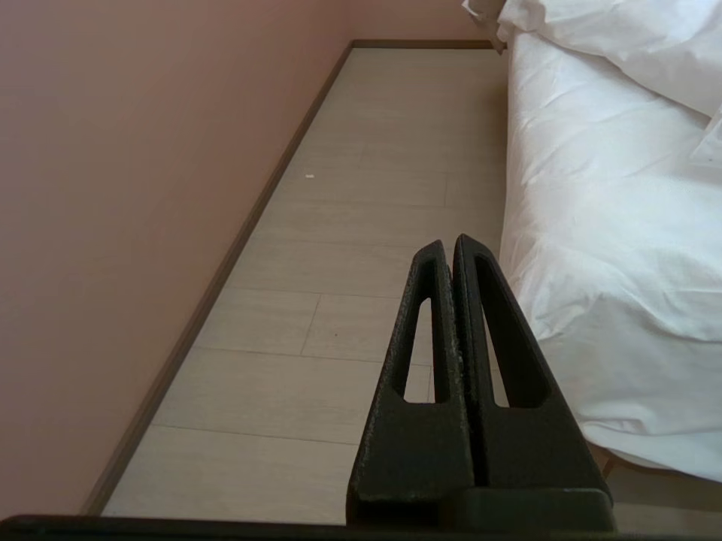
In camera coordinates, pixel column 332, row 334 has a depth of 1164 mm.
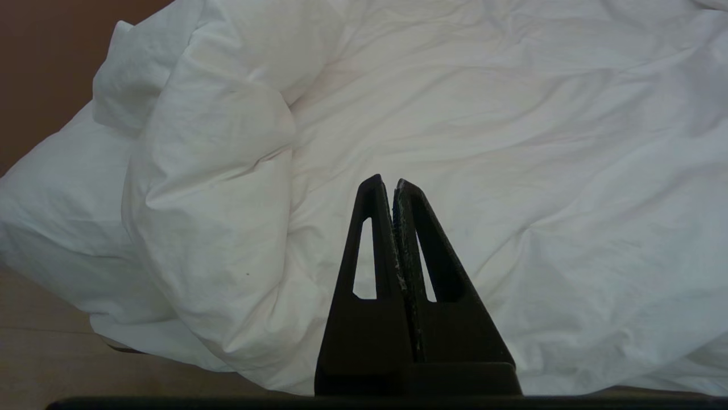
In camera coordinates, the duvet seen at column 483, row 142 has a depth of 455 mm.
